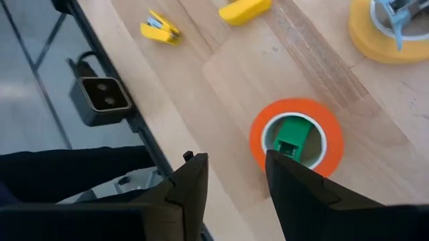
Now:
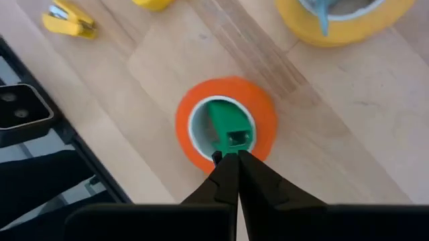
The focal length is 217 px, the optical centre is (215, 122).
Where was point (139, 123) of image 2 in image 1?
[204, 119]
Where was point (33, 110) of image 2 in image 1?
[116, 99]
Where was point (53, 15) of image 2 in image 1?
[150, 25]
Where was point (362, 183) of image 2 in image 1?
[419, 193]
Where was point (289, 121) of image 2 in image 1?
[348, 128]
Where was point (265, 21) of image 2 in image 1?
[334, 39]
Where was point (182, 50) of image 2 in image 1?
[254, 59]
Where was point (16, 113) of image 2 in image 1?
[105, 99]
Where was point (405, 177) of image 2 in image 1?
out of view
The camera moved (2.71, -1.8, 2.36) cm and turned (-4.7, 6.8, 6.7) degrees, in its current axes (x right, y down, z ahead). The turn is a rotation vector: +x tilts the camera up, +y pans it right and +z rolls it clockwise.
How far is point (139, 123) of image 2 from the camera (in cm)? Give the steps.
In image 1: (204, 119)
Lens distortion: small
Without the rotation = (204, 119) rotated by (4.7, -6.8, -6.7) degrees = (177, 104)
Parallax in x = 177 − 139 = 38 px
Pixels from centre = 177 − 215 = -38 px
Depth = (focal length × move right − pixels from centre × move ahead) ÷ parallax = (217 × 2.71 − (-38) × 2.36) ÷ 38 = (588.07 − (-89.68)) ÷ 38 = 677.75 ÷ 38 = 17.8 cm
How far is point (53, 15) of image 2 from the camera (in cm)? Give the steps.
In image 1: (150, 25)
Lens distortion: small
Without the rotation = (150, 25) rotated by (4.7, -6.8, -6.7) degrees = (104, 8)
Parallax in x = 104 − 53 = 51 px
Pixels from centre = 104 − 215 = -111 px
Depth = (focal length × move right − pixels from centre × move ahead) ÷ parallax = (217 × 2.71 − (-111) × 2.36) ÷ 51 = (588.07 − (-261.96)) ÷ 51 = 850.03 ÷ 51 = 16.7 cm
